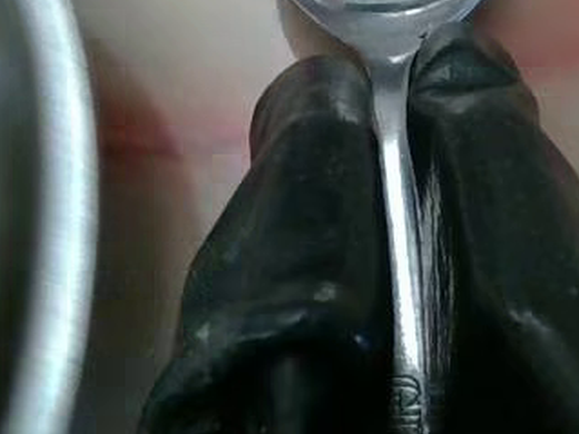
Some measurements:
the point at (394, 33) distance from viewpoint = 10.6 centimeters
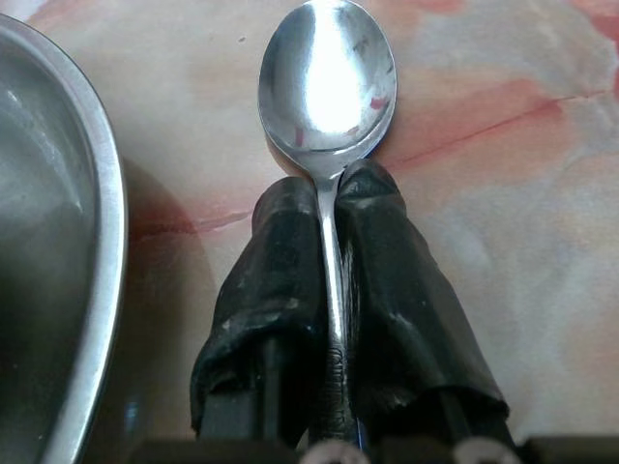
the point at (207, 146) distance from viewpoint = 11.8 centimeters
